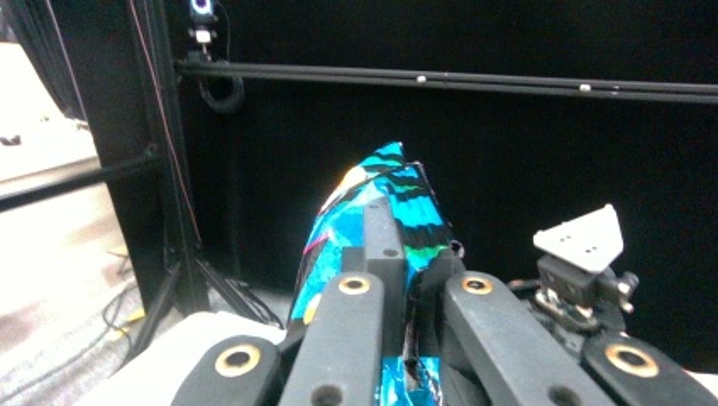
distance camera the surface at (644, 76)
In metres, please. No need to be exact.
Around 0.92 metres.
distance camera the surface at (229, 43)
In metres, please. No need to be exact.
Around 1.26 metres.
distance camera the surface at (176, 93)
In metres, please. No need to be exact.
Around 1.26 metres.
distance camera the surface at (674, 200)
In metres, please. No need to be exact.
Around 1.00 metres.
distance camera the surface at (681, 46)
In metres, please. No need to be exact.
Around 0.88 metres.
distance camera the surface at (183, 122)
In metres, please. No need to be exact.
Around 1.33 metres.
